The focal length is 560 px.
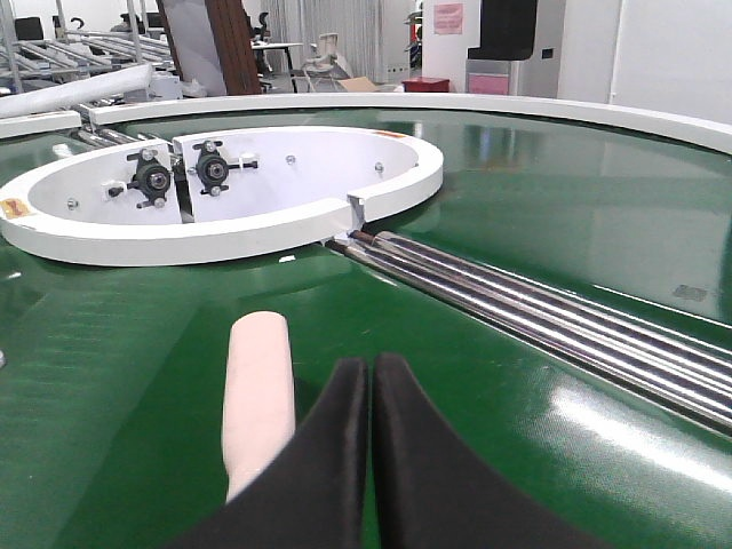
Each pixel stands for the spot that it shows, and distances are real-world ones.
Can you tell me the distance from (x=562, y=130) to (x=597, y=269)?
72.2 cm

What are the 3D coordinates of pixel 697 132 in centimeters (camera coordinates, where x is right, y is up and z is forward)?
(60.1, 22.8, 104.2)

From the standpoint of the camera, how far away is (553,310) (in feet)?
1.63

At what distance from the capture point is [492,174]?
923mm

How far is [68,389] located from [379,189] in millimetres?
422

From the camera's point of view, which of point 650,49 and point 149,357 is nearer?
point 149,357

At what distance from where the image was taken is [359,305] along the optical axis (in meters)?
0.52

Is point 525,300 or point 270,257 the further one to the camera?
point 270,257

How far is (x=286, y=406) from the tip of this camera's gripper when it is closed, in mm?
190

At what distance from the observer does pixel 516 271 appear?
1.903ft

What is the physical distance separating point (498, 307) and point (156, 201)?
747 mm

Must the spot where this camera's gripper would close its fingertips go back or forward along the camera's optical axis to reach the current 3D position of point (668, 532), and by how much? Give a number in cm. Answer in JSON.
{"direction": "forward", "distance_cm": 16.6}

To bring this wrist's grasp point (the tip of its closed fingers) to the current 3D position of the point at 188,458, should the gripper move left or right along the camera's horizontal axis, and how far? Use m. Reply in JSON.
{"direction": "left", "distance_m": 0.109}

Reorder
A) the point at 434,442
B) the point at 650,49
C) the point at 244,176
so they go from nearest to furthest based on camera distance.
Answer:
the point at 434,442
the point at 244,176
the point at 650,49

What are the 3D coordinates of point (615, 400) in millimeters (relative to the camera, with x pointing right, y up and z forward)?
(166, -97, 381)

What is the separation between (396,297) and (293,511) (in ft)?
1.53

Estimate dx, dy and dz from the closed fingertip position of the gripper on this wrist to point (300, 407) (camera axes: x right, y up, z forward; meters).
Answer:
(-0.046, -0.074, 0.268)

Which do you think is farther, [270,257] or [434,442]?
[270,257]

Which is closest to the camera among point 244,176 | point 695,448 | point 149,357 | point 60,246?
point 695,448

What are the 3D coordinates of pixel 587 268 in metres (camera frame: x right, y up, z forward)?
(0.225, -0.012, 0.581)

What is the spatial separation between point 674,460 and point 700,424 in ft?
0.14

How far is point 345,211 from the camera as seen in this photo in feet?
2.18

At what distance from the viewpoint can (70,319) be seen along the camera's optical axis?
511 millimetres

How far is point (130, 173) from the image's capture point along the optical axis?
1.00 m

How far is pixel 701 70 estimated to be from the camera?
282.9 cm

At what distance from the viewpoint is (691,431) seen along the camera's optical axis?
0.35m

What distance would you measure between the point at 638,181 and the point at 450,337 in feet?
1.78
